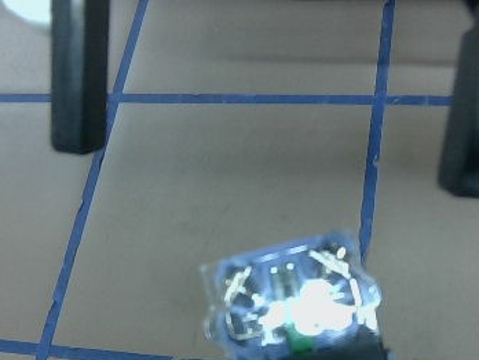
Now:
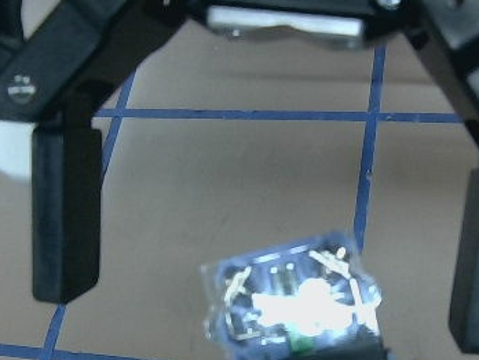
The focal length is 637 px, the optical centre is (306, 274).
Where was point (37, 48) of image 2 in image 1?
moved
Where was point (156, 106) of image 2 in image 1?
[154, 91]
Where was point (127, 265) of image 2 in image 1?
[126, 256]
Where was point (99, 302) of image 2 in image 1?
[98, 294]
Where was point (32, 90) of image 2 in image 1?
moved
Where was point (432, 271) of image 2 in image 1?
[443, 260]
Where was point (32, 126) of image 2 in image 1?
moved
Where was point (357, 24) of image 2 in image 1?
moved
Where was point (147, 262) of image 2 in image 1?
[147, 253]
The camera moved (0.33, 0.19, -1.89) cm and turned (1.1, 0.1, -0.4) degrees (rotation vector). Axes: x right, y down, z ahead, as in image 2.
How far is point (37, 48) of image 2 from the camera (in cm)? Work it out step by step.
In image 1: it moved, so can't triangulate
Depth by eye ≈ 12.5 cm
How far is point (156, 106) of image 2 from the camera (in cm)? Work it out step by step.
In image 1: (154, 91)
Lens distortion: small
Without the rotation = (154, 91) rotated by (-1.1, -0.1, 0.4) degrees = (155, 103)
Disparity in y = 103 − 106 = -3 px, too small to triangulate
Depth by eye ≈ 59.8 cm
